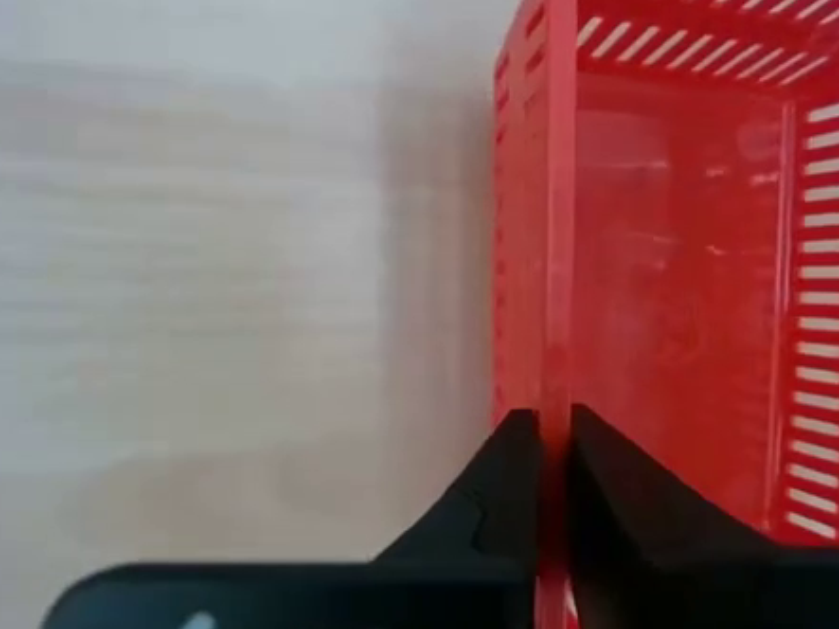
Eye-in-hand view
Before approaching the red basket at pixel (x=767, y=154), how far must I move horizontally and vertically to be lined up? Don't use digits.
Right by seven centimetres, up by four centimetres.
What's the depth to the red basket? Don't use digits.
Seventeen centimetres.
